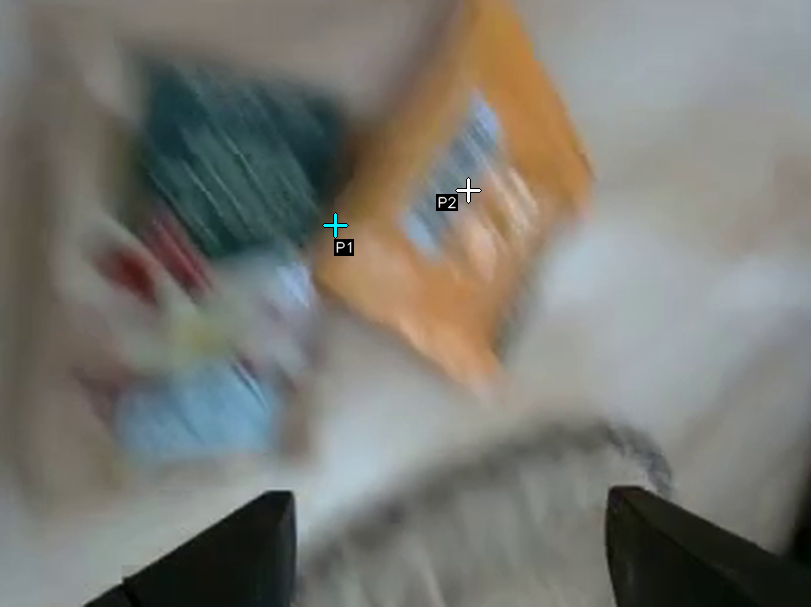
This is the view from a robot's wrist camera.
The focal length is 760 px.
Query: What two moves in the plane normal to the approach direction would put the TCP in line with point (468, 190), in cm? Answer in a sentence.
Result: 0.7cm to the right and 4.1cm up should do it.
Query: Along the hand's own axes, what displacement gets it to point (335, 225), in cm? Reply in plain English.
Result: To get to point (335, 225): 2.0cm to the left, 3.7cm up and 4.6cm forward.
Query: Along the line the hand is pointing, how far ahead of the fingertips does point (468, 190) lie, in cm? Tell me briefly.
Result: About 7.1cm along the axis.
